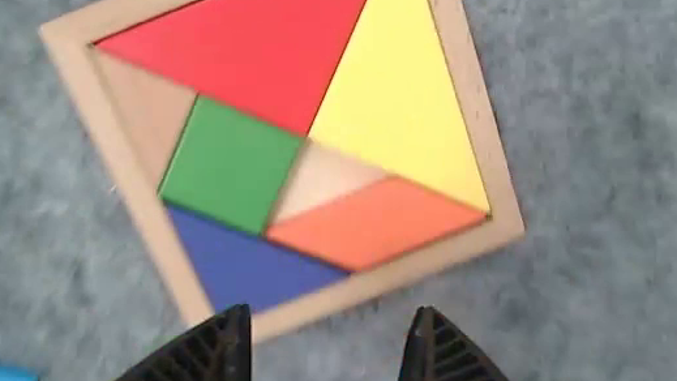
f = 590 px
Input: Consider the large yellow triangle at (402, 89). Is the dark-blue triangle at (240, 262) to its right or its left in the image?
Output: left
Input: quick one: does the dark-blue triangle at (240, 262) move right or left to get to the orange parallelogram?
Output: right
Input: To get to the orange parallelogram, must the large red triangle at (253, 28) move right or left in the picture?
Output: right
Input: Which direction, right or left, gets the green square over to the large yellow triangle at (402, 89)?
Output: right
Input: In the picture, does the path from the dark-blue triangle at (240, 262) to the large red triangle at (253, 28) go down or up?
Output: up
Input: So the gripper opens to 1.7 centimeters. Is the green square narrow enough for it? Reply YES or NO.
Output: NO
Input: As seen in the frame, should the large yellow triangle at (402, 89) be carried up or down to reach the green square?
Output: down
